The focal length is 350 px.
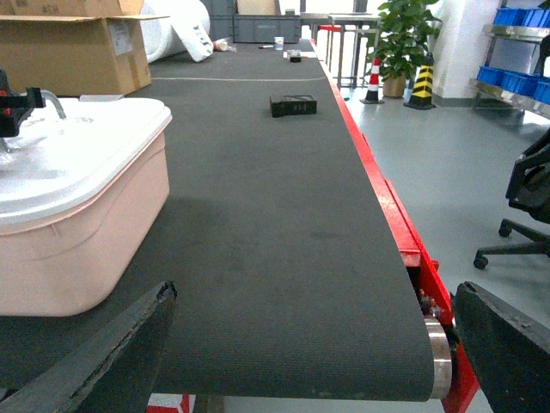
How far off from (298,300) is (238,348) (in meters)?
0.085

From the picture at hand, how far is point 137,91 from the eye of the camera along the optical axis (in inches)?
50.62

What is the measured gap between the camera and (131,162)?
376 millimetres

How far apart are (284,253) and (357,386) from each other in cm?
18.2

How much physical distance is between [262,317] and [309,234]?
162 millimetres

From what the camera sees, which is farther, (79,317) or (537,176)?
(537,176)

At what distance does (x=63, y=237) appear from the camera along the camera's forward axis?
29.6cm

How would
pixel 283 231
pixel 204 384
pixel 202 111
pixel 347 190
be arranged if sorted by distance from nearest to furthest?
pixel 204 384, pixel 283 231, pixel 347 190, pixel 202 111

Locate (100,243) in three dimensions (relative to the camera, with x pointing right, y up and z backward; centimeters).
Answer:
(-18.1, -2.9, -34.3)

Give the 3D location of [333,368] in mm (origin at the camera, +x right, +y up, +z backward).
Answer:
(52, -154, -341)

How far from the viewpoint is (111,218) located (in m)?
0.359

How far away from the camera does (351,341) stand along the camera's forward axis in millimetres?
352

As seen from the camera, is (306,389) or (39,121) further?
(39,121)

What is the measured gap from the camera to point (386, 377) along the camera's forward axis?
0.338 metres

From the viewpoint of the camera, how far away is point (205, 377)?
338 millimetres

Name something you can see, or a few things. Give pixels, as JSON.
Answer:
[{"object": "cardboard carton", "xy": [69, 52]}]

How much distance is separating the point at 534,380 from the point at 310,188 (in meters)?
0.558

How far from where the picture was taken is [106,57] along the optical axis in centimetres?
113.3
